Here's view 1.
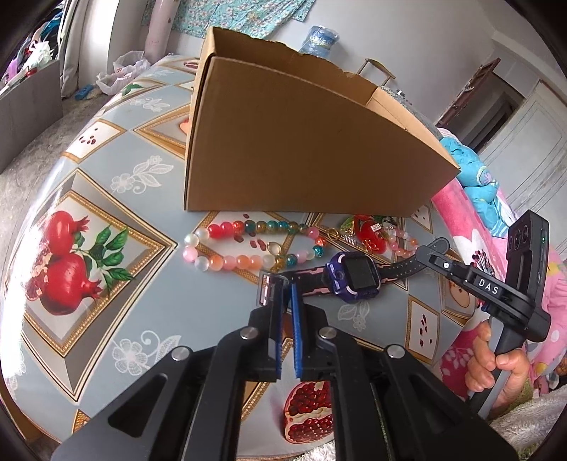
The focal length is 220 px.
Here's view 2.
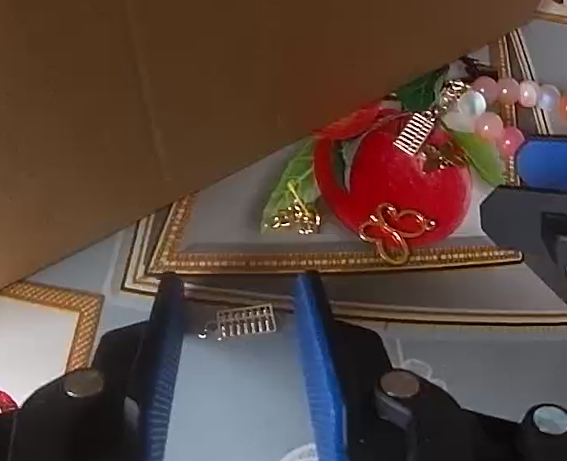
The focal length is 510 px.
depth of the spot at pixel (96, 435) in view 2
6.9 cm
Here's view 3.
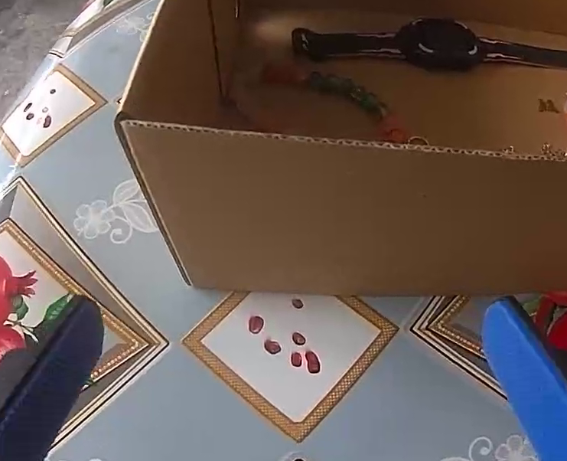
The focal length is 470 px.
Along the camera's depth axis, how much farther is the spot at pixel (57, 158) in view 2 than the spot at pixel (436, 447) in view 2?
2.7 cm
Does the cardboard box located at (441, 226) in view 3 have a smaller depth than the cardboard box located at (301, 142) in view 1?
no
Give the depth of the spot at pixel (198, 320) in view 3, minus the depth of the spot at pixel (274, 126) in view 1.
9.7 cm
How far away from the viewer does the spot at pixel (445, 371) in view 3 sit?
19.2 cm
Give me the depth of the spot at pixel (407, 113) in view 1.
25.6 cm
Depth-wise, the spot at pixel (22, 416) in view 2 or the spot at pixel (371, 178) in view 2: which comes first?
the spot at pixel (22, 416) in view 2
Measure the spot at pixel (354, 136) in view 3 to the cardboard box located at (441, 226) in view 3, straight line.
11.8 cm
